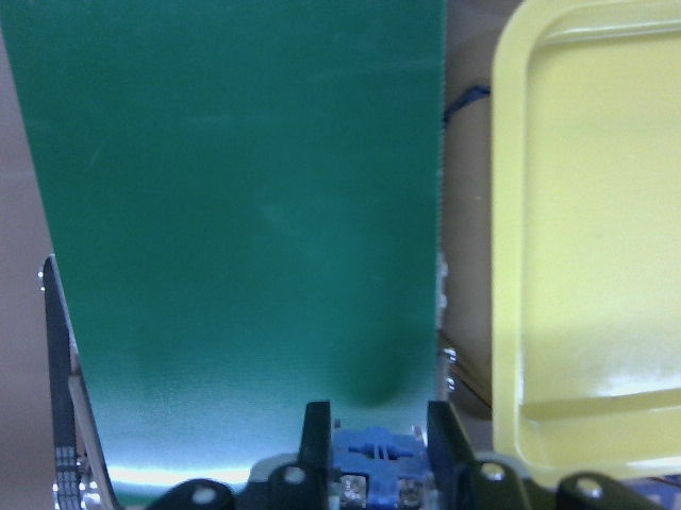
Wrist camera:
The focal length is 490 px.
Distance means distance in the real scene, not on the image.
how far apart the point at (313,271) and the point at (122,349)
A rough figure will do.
Roughly 0.09 metres in a straight line.
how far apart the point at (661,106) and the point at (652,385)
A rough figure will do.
Roughly 0.16 metres in a straight line.
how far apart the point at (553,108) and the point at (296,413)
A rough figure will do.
Roughly 0.19 metres in a straight line.
